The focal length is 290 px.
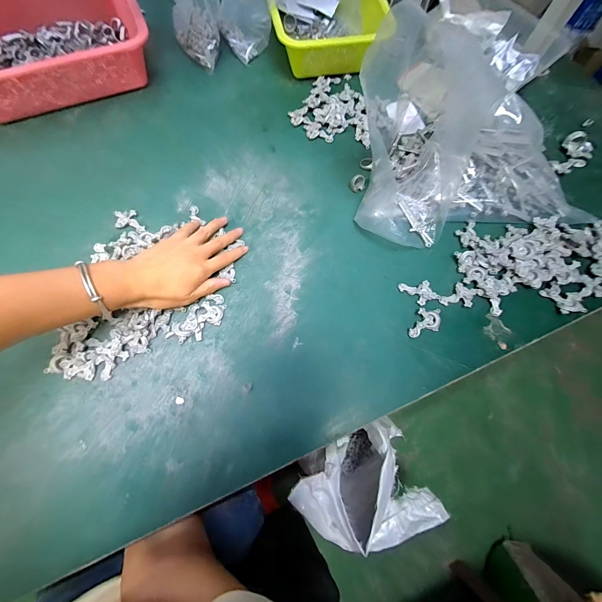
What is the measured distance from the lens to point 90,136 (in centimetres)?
46.7

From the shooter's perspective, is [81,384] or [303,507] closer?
[81,384]

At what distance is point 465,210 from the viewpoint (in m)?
0.429

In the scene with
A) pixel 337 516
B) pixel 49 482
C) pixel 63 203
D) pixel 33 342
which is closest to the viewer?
pixel 49 482

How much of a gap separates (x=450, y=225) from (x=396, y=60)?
33.7cm

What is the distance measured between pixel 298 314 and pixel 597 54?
6.897 feet

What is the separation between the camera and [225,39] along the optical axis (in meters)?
0.539

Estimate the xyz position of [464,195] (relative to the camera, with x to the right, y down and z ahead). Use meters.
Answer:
(0.233, -0.151, 0.419)

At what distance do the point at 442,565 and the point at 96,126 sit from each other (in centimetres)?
137.5

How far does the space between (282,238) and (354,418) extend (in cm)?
25.0

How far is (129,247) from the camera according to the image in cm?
39.3

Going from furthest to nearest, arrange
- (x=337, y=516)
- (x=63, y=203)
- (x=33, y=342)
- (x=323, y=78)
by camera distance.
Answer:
(x=337, y=516), (x=323, y=78), (x=63, y=203), (x=33, y=342)

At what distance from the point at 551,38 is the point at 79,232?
862mm

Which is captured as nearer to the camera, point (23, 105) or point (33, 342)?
point (33, 342)

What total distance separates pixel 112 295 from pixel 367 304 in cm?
28.0

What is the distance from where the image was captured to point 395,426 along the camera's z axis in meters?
1.018

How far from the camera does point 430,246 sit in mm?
410

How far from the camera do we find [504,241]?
1.343ft

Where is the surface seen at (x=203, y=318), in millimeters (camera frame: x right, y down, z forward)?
(-120, 22, 361)

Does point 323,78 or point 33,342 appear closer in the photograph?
point 33,342

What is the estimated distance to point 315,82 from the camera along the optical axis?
517mm

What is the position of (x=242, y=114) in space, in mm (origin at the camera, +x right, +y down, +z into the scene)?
(-97, -311, 489)

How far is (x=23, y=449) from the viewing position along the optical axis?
0.316m
